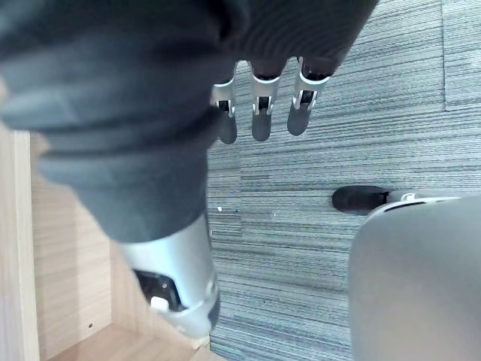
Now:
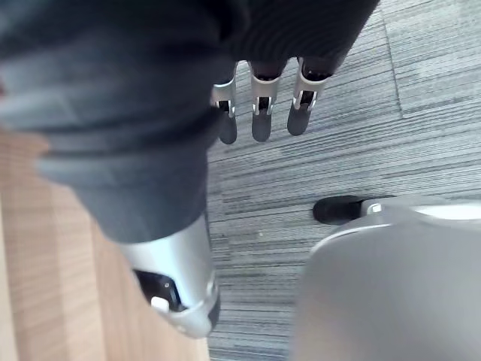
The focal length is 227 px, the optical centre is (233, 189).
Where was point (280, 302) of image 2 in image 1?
[285, 282]
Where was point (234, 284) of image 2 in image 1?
[241, 259]
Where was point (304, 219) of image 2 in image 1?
[321, 205]
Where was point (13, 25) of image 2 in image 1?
on the gripper
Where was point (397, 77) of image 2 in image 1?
[446, 65]
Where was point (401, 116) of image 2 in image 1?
[444, 107]
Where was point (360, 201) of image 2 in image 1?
[385, 193]
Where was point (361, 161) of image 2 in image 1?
[392, 151]
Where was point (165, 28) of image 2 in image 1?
on the gripper
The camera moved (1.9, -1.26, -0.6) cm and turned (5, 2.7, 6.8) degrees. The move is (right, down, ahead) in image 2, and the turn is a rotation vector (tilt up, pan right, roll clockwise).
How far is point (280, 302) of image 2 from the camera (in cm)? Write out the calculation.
Match in image 1: (285, 282)
Lens distortion: small
With the camera's turn undone = (285, 282) rotated by (-5, -2.7, -6.8) degrees = (288, 298)
Shift in x = 288 - 280 = 8 px, too small to triangulate
Depth ≈ 61.2 cm
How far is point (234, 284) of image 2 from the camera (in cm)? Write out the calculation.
Match in image 1: (241, 259)
Lens distortion: small
With the camera's turn undone = (241, 259) rotated by (-5, -2.7, -6.8) degrees = (240, 280)
Shift in x = 240 - 234 = 6 px, too small to triangulate
Depth ≈ 66.5 cm
